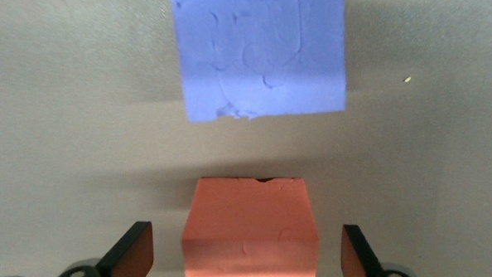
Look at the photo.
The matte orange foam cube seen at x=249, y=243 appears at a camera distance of 0.14 m.
